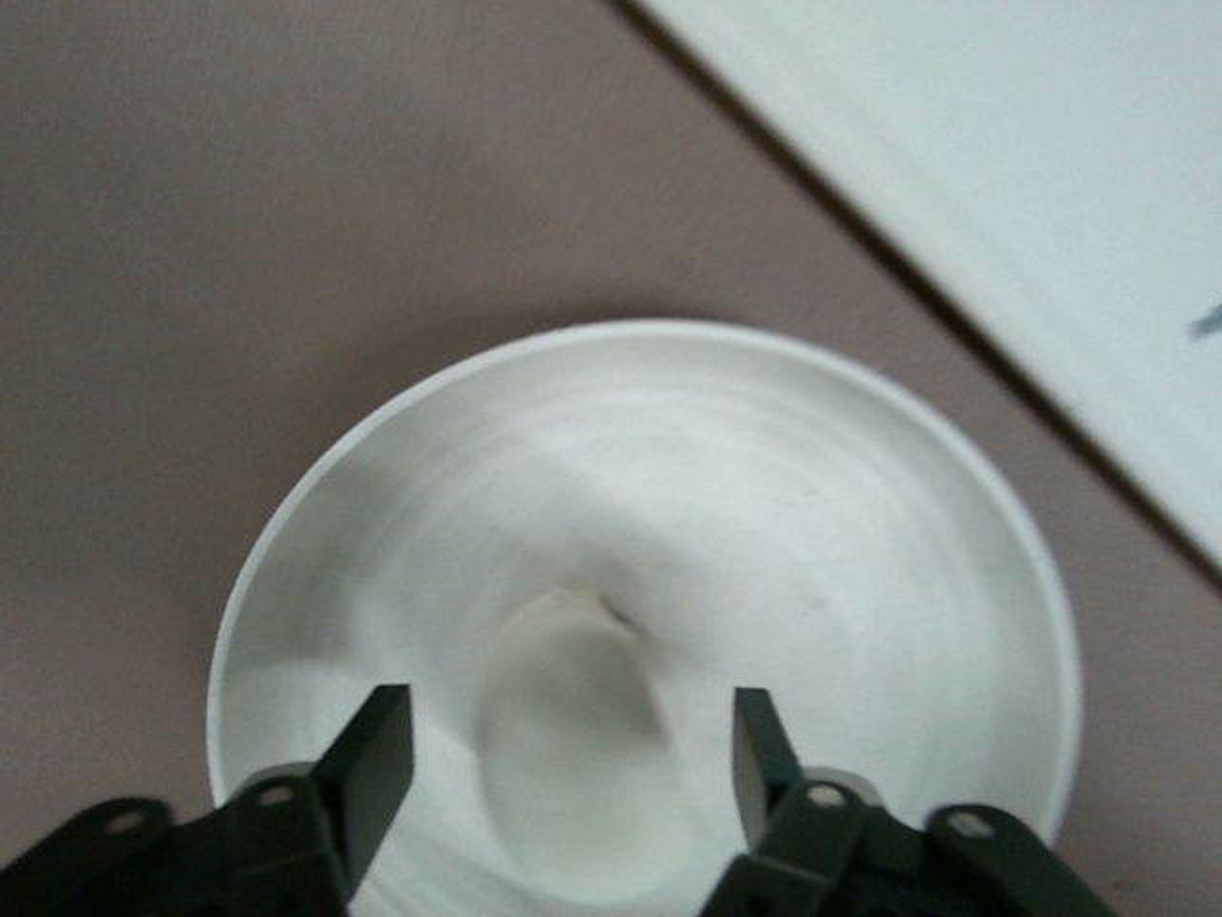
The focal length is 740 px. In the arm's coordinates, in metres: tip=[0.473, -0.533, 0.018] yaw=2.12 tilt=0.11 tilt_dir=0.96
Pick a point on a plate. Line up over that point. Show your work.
Plate: at (799, 535)
Going straight down, the gripper lands at: (571, 708)
Error right in the picture ≈ 0.056 m
Error up in the picture ≈ 0.041 m
Picture right, in the arm's axes = (cos(yaw), sin(yaw)) = (cos(2.12), sin(2.12)) = (-0.522, 0.853)
Picture up, in the arm's axes = (-sin(yaw), cos(yaw)) = (-0.853, -0.522)
Move = error right × picture right + error up × picture up = 0.056 × (-0.522, 0.853) + 0.041 × (-0.853, -0.522) = (-0.064, 0.026) m
Goal = tip + move = (0.473, -0.533) + (-0.064, 0.026) = (0.409, -0.507) m
Length of the move = √((-0.064)² + 0.026²) = 0.069 m
Lined up before the move (within 0.02 m)? 0.069 ≥ 0.02, so no
